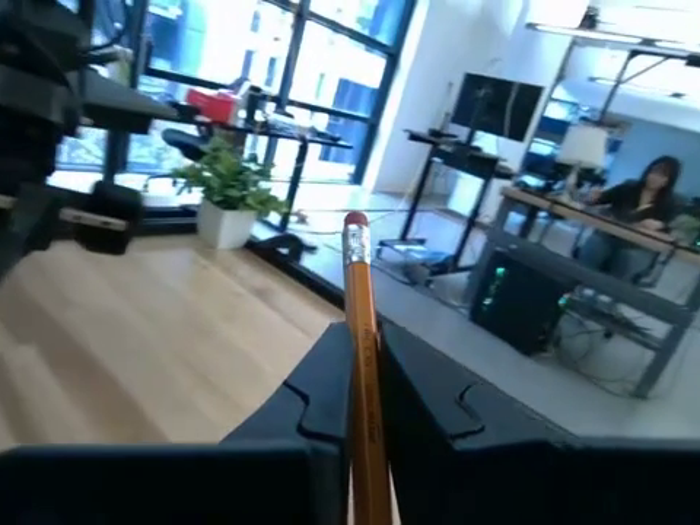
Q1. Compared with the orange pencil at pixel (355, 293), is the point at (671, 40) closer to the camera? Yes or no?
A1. No.

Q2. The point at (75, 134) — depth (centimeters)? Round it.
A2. 35cm.

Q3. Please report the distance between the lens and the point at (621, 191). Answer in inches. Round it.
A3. 120in.

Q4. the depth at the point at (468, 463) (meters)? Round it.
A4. 0.05m.

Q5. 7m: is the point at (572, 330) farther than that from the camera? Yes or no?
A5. No.

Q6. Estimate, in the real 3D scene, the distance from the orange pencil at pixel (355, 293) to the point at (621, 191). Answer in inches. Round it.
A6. 134in.

